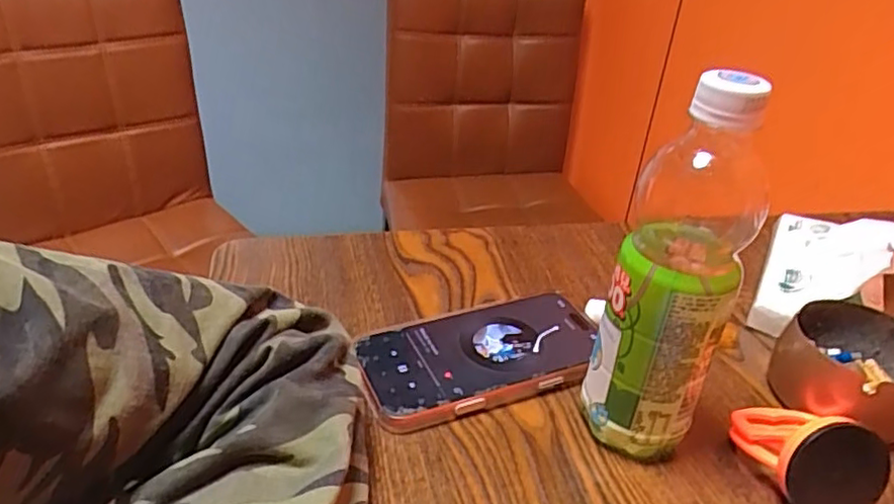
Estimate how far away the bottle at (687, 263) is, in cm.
33.8
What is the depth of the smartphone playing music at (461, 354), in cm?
42.5
